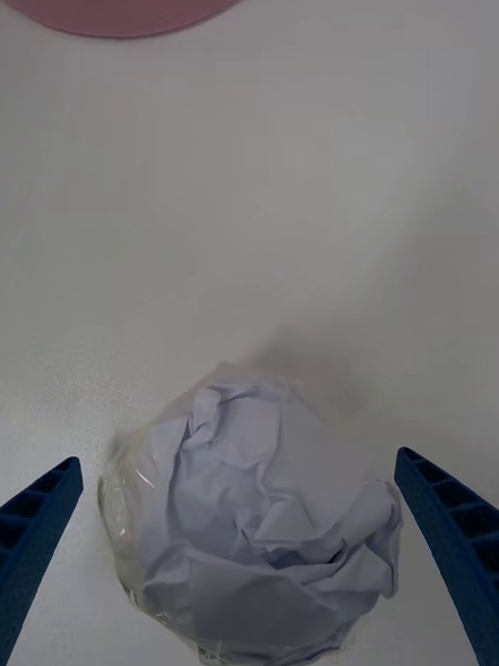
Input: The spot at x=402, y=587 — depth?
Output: About 15.5 cm.
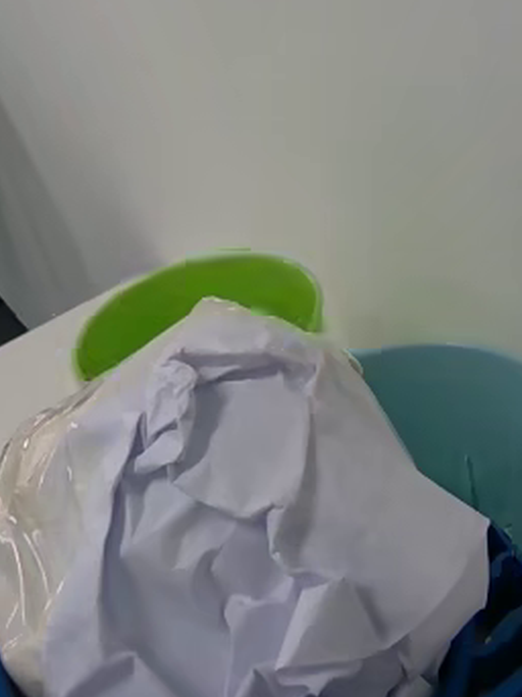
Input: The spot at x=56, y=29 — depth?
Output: About 96.1 cm.
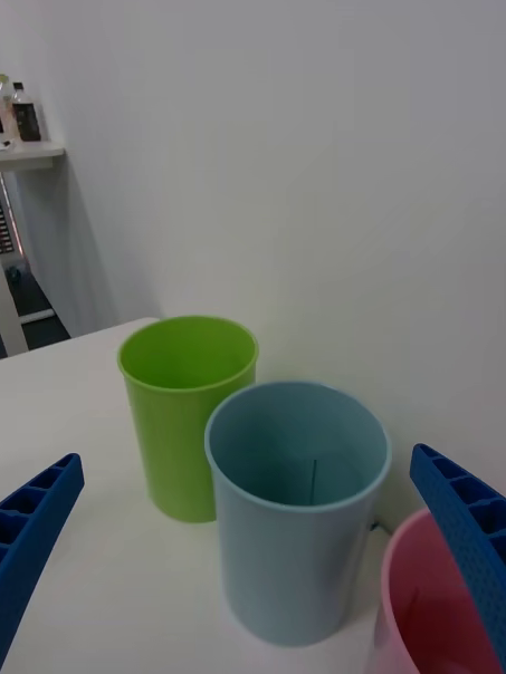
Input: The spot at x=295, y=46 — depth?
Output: About 47.0 cm.
